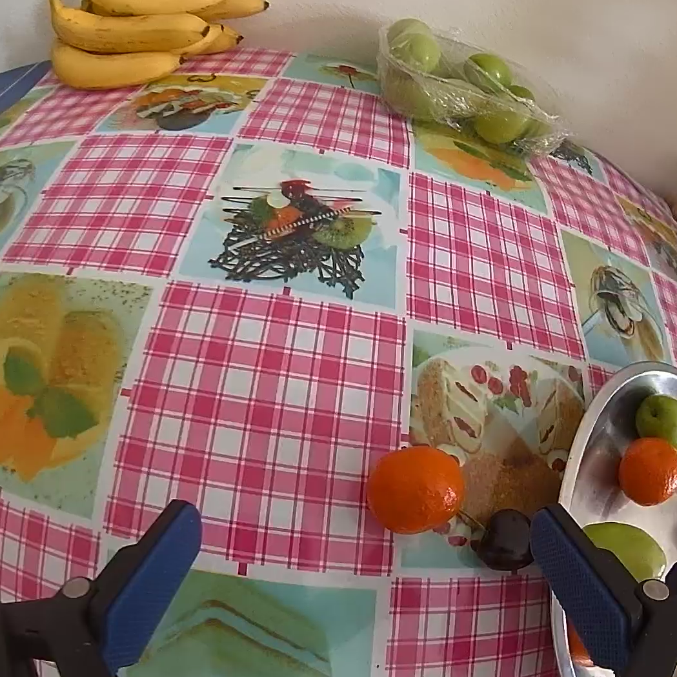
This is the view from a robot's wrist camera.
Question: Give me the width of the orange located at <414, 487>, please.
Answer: 3.7 centimeters

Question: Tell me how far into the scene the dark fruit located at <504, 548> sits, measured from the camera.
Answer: 15.2 centimeters

